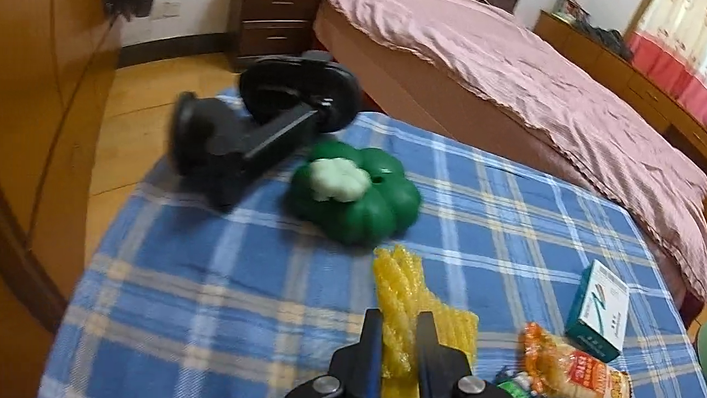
Query: How wide does the green pumpkin-shaped toy at (359, 195) measure? Roughly is fine.
Result: 8 centimetres or so.
Query: Give a pixel on the blue plaid tablecloth, and its distance along the optical axis in cm.
Result: (189, 310), 15 centimetres
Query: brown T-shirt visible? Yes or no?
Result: No
Query: At which pixel can you see the pink cover, and how far away, in cm?
Result: (518, 90), 90 centimetres
